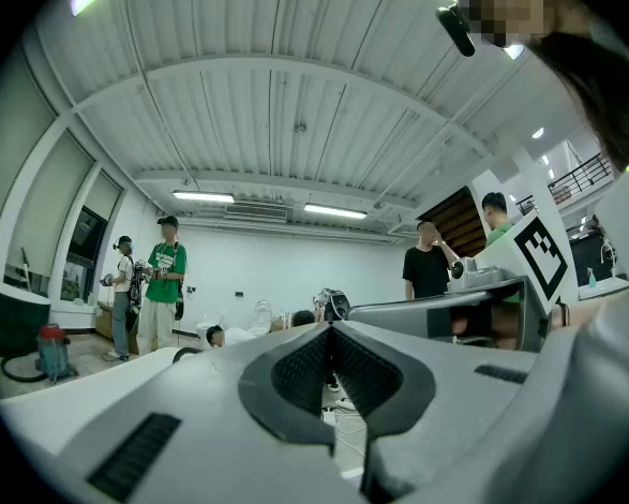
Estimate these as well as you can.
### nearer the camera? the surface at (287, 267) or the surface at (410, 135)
surface at (410, 135)

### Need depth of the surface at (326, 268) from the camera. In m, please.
3.95

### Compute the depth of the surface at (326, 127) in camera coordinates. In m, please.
1.64

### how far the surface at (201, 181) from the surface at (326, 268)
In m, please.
3.15

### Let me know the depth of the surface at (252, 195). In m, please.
3.09

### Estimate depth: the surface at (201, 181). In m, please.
2.30

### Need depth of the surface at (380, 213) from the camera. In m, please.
3.50

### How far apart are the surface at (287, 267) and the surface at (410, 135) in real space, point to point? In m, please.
3.43

